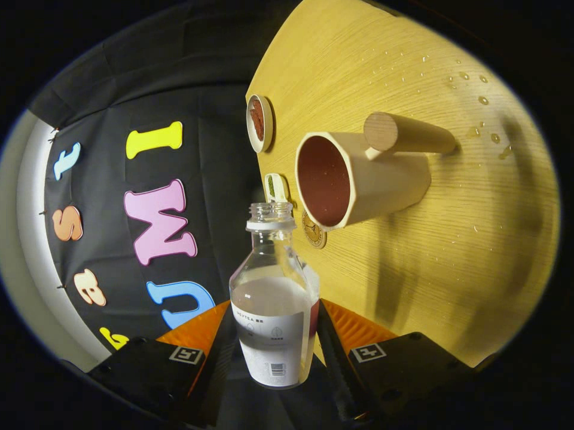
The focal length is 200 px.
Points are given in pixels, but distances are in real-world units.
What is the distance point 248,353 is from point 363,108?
11.97 inches

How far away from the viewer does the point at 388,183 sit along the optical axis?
0.112 meters

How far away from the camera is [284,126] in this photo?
0.419 m

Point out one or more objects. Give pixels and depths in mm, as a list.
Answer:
- cup (363, 179): 104 mm
- thick round wooden handle (405, 134): 70 mm
- bottle (274, 299): 103 mm
- small round gold disc (314, 232): 405 mm
- desk (429, 250): 159 mm

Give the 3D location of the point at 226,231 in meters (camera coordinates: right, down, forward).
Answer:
(-0.239, 0.073, 0.745)

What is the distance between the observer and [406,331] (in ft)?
0.604

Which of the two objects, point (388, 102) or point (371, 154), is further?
point (388, 102)

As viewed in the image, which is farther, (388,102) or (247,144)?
(247,144)

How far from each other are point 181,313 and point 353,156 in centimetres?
93.0

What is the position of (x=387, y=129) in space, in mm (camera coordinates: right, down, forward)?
(46, -45, 72)

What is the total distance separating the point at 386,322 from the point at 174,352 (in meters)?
0.287

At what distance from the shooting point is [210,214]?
731 millimetres

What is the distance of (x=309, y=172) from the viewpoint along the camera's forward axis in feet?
0.547

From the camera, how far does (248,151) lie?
2.581 feet

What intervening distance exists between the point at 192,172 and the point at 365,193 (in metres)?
0.768

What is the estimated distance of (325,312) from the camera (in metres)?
0.118

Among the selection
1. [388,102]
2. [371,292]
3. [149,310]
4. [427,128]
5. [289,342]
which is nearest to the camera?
[427,128]

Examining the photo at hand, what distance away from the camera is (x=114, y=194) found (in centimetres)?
60.8
